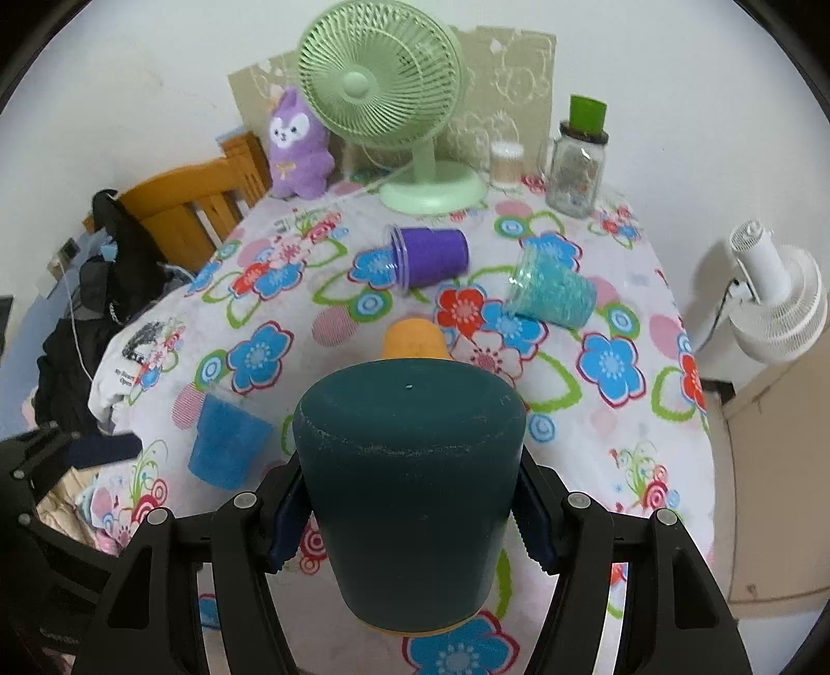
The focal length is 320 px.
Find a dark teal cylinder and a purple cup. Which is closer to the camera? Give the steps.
Dark teal cylinder: at (410, 448), depth ≈ 7.3 cm
Purple cup: at (428, 256), depth ≈ 31.2 cm
Comparison: 7.3 < 31.2
Answer: dark teal cylinder
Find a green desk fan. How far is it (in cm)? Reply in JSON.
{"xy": [410, 97], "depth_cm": 25.8}
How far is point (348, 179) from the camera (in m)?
0.544
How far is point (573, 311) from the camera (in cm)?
27.2
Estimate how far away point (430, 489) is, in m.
0.073
